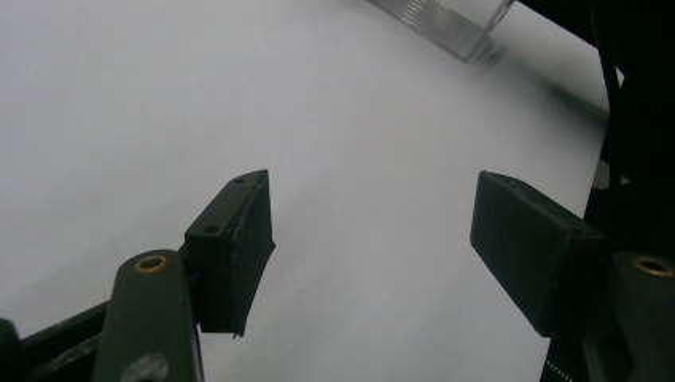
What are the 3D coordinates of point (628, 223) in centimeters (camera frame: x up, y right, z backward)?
(-2.5, 22.7, -26.8)

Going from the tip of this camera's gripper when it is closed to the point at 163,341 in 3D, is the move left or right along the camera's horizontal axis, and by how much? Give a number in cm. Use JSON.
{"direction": "left", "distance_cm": 3.6}

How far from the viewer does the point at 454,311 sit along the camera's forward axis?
19.1cm

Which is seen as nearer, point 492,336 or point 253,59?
point 492,336

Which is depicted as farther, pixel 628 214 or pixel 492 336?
pixel 628 214

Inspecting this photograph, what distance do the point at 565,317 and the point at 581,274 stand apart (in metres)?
0.01

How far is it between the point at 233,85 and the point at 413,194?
0.14 m

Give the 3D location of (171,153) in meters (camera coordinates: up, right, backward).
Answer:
(0.021, -0.094, -0.195)

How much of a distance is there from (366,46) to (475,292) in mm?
226

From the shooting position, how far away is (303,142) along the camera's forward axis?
228mm

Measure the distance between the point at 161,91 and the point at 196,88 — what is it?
0.02 metres

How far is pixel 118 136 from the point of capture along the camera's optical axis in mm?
192

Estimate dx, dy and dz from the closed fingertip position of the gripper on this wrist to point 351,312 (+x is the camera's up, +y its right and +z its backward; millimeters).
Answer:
(-59, -3, -62)

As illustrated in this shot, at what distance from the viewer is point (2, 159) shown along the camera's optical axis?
16.7cm

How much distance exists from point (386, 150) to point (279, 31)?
0.14 m

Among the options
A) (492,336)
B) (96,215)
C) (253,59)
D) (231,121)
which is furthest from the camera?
(253,59)

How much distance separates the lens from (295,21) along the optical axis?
0.992 feet

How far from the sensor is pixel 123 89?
210 mm

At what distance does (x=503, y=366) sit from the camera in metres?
0.18

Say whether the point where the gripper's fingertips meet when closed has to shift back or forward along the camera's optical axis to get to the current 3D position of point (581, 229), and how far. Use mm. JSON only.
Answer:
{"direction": "back", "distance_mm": 40}

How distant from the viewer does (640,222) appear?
266 millimetres

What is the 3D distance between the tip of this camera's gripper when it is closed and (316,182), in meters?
0.10

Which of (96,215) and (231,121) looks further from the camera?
(231,121)

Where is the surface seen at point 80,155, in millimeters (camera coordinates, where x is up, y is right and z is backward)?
(19, -135, -180)

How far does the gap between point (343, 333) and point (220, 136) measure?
0.441ft

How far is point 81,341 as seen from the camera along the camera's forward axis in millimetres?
61

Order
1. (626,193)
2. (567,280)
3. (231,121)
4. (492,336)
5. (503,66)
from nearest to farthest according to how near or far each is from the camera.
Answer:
(567,280) → (492,336) → (231,121) → (626,193) → (503,66)
